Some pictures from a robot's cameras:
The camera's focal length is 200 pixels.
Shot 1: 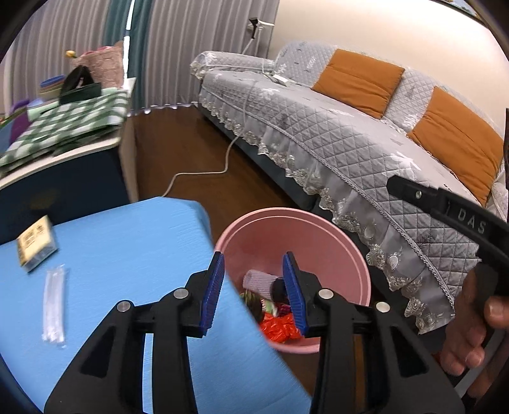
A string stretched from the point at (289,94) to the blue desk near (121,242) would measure 737 mm.
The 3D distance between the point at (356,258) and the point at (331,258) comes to 57 mm.
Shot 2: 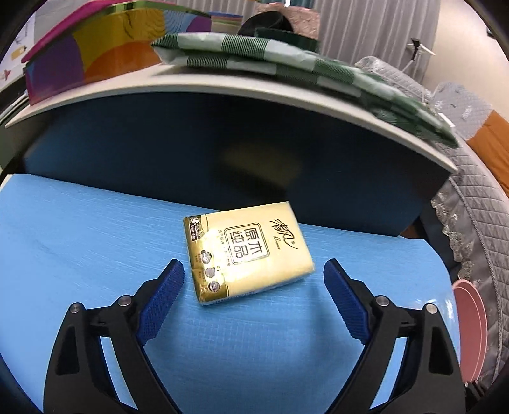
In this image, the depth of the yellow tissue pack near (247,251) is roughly 109 mm.
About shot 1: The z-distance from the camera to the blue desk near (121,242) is 200 mm.
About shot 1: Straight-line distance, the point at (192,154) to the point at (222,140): 267 mm.
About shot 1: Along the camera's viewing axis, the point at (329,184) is 561 mm out.
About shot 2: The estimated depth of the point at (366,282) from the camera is 133 mm.
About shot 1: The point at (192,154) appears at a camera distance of 986 mm.
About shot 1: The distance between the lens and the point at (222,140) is 1175 mm.
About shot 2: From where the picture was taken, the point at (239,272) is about 103 mm away.
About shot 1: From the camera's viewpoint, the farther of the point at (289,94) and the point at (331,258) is the point at (289,94).
